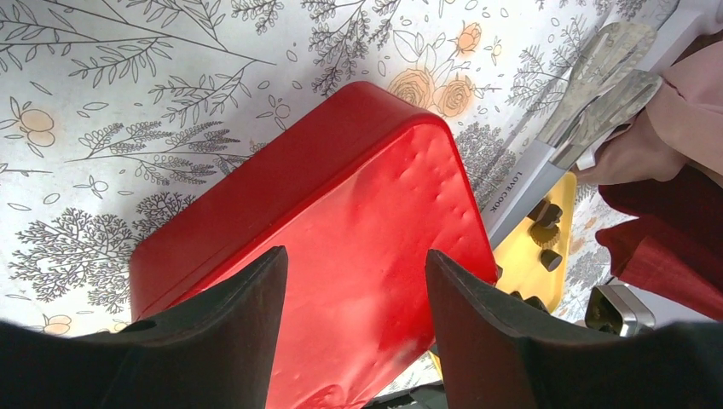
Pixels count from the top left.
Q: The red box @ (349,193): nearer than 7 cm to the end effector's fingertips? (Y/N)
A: Y.
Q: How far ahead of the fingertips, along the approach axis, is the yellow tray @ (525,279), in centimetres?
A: 15
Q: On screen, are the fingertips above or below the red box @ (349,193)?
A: Below.
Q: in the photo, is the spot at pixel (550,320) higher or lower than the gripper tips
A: Lower.
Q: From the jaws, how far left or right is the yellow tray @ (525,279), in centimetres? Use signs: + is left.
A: -21
